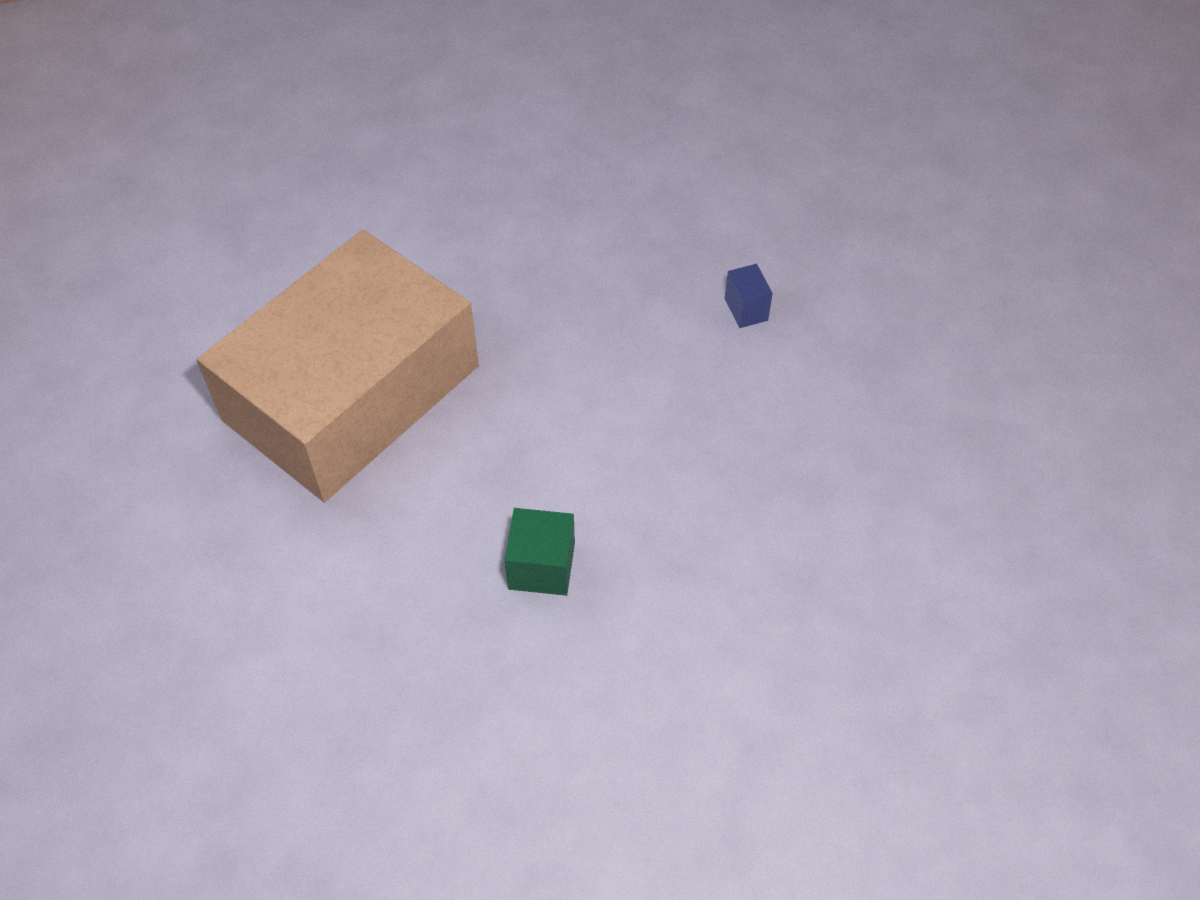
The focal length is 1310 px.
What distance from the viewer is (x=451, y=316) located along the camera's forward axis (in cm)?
115.9

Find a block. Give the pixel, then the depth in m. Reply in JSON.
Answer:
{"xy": [748, 295], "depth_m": 1.242}

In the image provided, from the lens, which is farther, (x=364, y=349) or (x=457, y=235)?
(x=457, y=235)

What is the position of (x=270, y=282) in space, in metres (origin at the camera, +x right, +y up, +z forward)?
(-0.328, 0.167, 1.305)

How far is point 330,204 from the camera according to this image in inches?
53.70

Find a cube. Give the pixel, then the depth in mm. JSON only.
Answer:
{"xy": [540, 551], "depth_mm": 1076}

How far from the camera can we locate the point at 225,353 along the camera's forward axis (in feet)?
3.726

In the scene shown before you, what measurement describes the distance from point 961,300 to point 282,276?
2.213 ft

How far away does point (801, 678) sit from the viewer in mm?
1069

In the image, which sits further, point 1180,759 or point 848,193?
point 848,193

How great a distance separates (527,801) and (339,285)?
48.5 centimetres

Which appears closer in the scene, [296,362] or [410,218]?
[296,362]

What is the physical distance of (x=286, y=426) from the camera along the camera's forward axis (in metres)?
1.093

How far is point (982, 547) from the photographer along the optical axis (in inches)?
44.78

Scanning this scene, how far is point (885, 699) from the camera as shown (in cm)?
105.9

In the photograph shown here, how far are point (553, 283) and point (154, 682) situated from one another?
53.2 centimetres

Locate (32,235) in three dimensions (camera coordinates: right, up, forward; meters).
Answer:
(-0.580, 0.219, 1.340)

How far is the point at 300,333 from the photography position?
3.766 ft

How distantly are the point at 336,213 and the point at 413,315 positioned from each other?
10.16 inches
